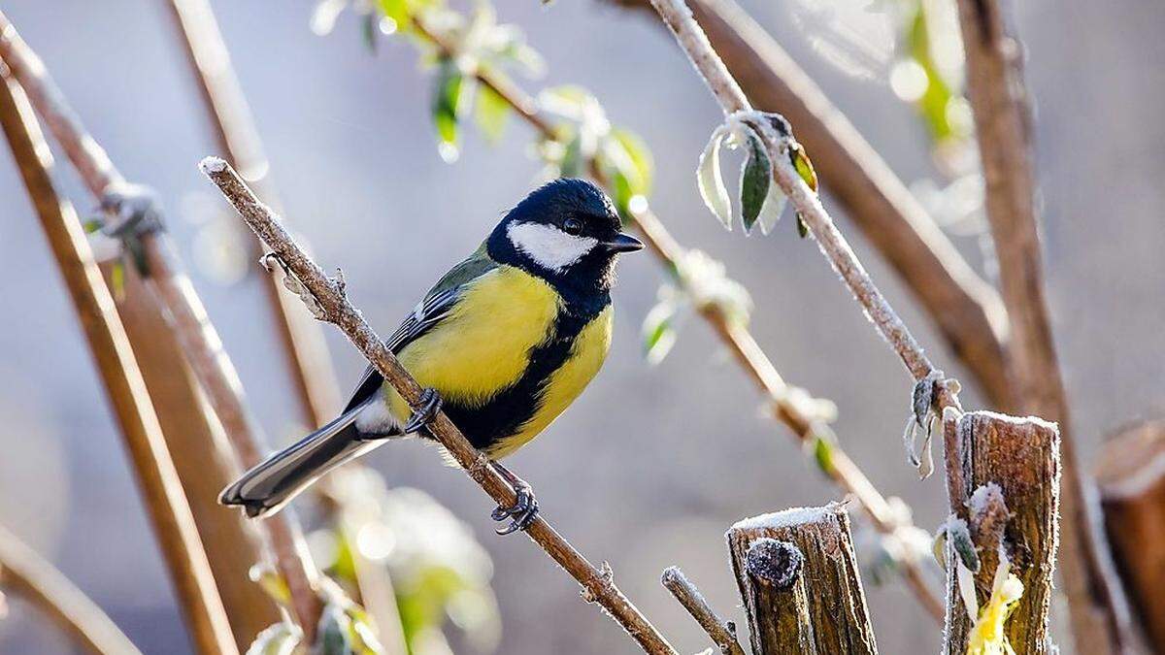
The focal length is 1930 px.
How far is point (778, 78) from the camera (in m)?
0.702
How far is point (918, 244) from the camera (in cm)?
69.8
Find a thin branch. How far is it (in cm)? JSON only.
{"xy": [726, 332], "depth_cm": 63.7}
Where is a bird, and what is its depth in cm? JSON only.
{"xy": [482, 349], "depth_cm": 62.3}
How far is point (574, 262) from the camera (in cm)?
64.7
